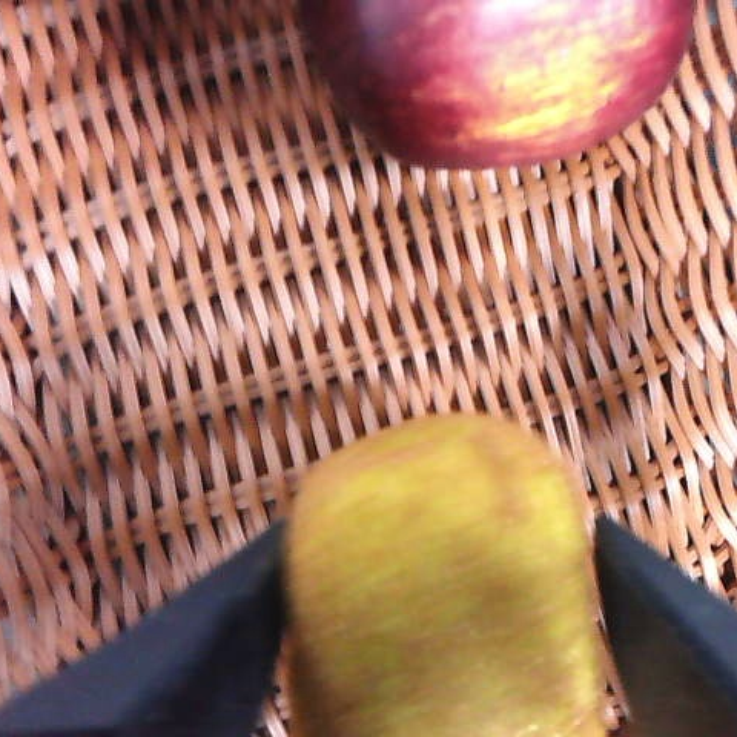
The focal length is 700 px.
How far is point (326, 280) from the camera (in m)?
0.149
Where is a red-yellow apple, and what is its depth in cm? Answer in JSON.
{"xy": [501, 69], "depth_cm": 10.6}
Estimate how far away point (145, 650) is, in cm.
8.1
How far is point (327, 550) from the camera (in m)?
0.101
